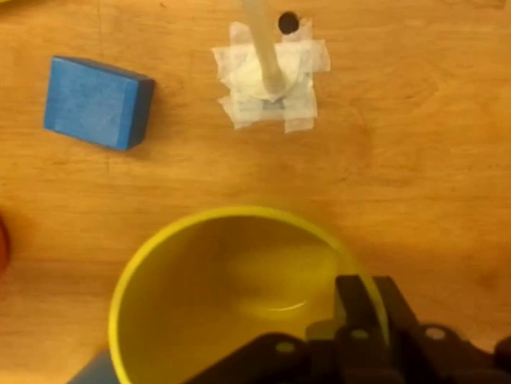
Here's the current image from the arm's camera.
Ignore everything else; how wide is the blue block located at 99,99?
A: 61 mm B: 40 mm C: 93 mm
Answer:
B
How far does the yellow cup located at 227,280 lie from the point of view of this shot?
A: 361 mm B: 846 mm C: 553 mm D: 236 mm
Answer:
D
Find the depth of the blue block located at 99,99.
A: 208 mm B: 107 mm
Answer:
A
